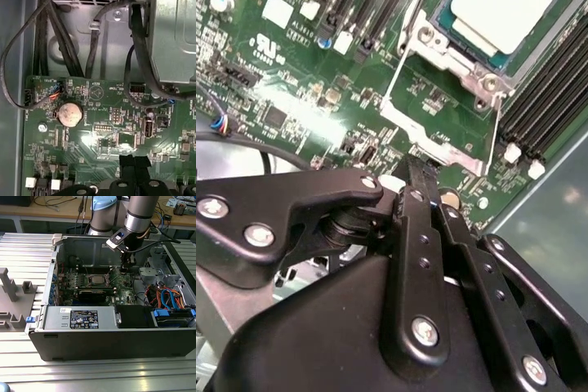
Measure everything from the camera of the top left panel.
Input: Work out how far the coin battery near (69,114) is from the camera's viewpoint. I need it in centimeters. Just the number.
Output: 20.5
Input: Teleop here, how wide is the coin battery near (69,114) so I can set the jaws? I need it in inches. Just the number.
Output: 0.8
